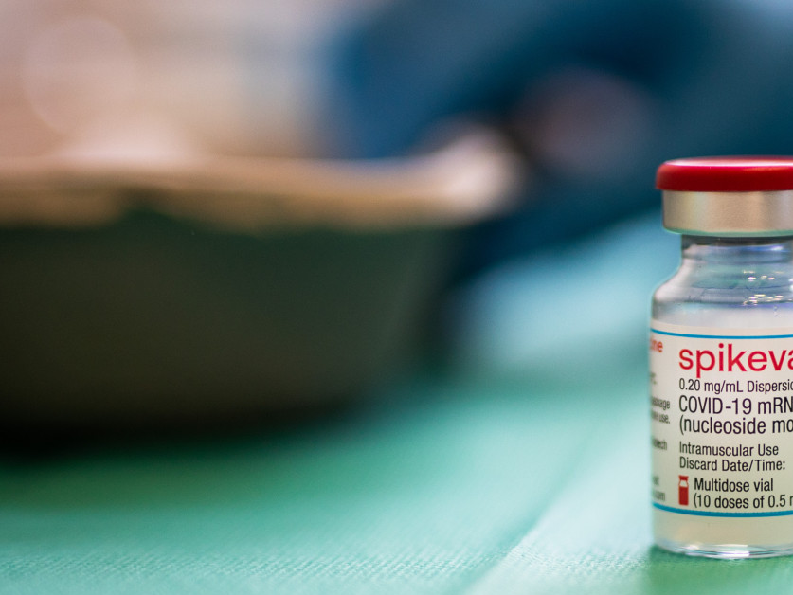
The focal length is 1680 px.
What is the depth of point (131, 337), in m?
0.28
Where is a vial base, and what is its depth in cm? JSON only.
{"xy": [740, 533], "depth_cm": 21.6}
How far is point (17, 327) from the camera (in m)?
0.27
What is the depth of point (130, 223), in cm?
27.0
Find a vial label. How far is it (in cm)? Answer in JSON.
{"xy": [743, 420], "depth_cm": 21.3}
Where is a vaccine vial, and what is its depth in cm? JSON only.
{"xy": [741, 362], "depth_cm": 21.2}
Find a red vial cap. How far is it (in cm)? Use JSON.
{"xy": [741, 174], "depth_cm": 21.0}
